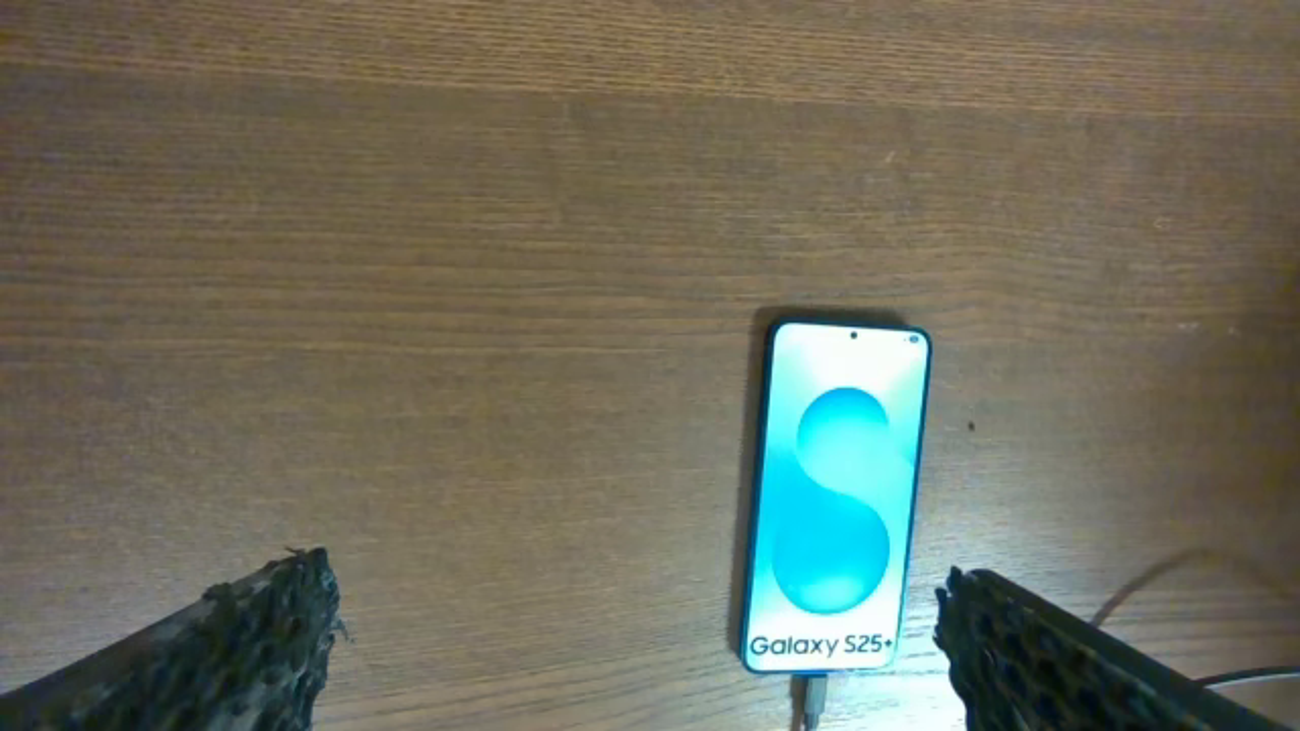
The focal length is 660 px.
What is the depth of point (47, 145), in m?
0.235
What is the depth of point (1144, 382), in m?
0.328
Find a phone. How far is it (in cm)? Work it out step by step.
Location: (846, 372)
Edges: (816, 671), (851, 323)
Span in pixels = sqrt((851 - 816)^2 + (671 - 323)^2) = 350 px
Real span ≈ 15.7 cm
Distance from the camera = focal length * real span / span in pixels = 660 * 15.7 / 350 = 29.6 cm
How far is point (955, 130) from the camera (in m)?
0.298
